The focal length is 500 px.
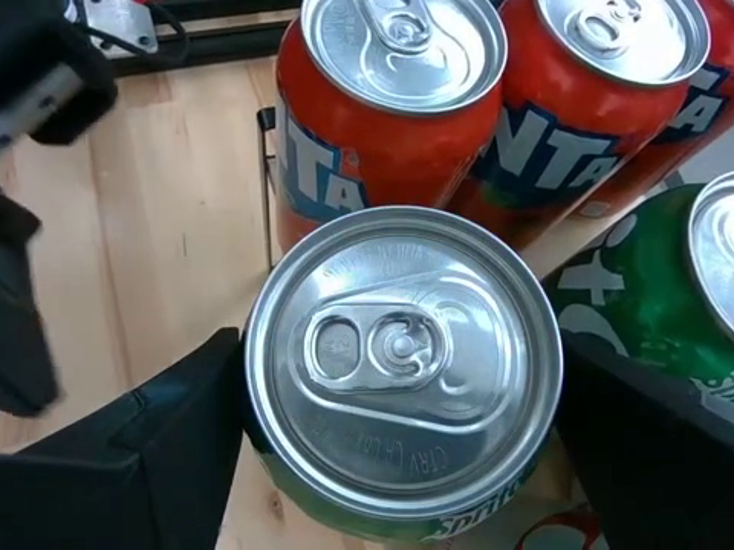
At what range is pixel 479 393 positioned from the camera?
3.50 inches

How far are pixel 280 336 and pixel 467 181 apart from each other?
0.12 metres

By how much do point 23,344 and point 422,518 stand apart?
0.14 metres

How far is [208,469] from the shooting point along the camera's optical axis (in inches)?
3.15

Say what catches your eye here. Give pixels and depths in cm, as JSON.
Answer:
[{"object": "green can", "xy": [405, 367], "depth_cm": 8.9}]

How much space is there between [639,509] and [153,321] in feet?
1.11

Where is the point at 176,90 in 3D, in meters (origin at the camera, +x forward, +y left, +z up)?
(0.426, 0.166, 0.160)

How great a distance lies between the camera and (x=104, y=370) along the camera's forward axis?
0.33 metres

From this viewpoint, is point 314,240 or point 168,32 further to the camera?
point 168,32

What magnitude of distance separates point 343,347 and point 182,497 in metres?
0.04

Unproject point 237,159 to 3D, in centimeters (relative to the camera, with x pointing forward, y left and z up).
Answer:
(41.1, 10.8, 9.6)

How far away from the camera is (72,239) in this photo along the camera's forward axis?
0.36 m

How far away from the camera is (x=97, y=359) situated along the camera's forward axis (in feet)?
1.10

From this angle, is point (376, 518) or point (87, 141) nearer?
point (376, 518)

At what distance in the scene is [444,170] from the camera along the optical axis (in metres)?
0.14

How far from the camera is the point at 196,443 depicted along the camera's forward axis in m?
0.07

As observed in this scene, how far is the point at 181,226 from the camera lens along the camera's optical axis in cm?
38.1

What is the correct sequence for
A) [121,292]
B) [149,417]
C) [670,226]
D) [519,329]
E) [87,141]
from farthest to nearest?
[87,141], [121,292], [670,226], [519,329], [149,417]
